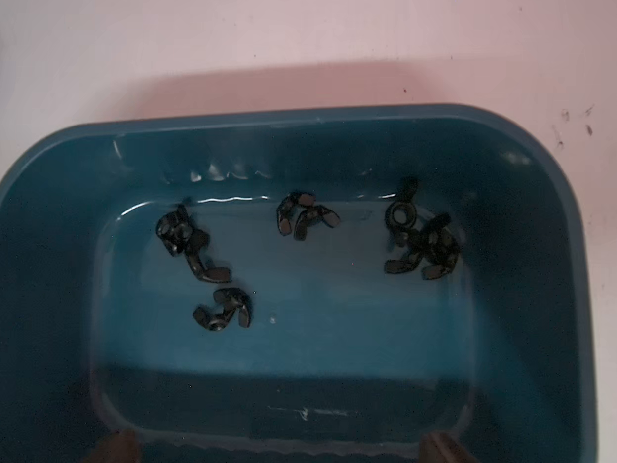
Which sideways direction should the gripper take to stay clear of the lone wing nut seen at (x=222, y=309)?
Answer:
Right
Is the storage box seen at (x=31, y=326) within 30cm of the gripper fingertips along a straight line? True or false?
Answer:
True
